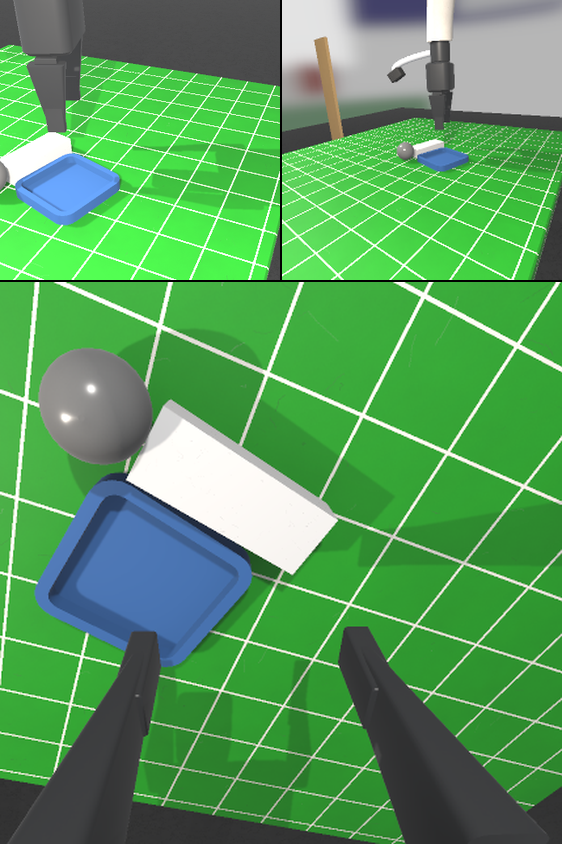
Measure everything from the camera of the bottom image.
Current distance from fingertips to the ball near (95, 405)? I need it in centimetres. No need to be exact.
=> 11 cm
